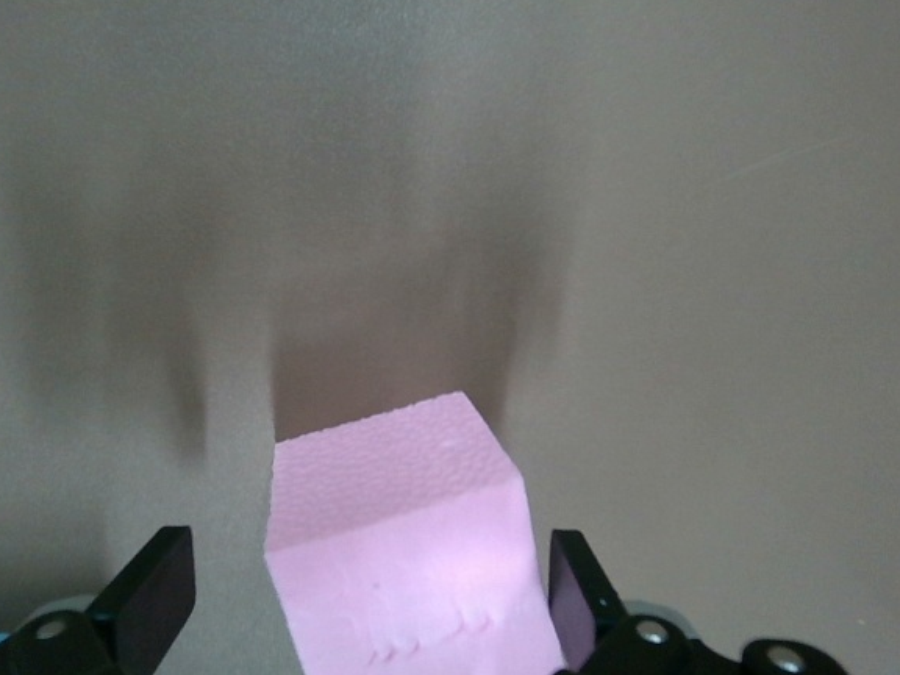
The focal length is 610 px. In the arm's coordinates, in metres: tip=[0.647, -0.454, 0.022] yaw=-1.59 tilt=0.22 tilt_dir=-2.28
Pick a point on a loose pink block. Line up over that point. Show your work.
Loose pink block: at (397, 563)
Where the gripper would land: (371, 563)
Offset right in the picture ≈ 0.004 m
Offset up in the picture ≈ 0.018 m
Picture right, in the arm's axes = (cos(yaw), sin(yaw)) = (cos(-1.59), sin(-1.59)) = (-0.019, -1.000)
Picture up, in the arm's axes = (-sin(yaw), cos(yaw)) = (1.000, -0.019)
Move = offset right × picture right + offset up × picture up = 0.004 × (-0.019, -1.000) + 0.018 × (1.000, -0.019) = (0.018, -0.004) m
Goal = tip + move = (0.647, -0.454) + (0.018, -0.004) = (0.665, -0.458) m
Distance to move = √(0.018² + (-0.004)²) = 0.018 m
Already lined up (within 0.02 m)? 0.018 < 0.02, so yes
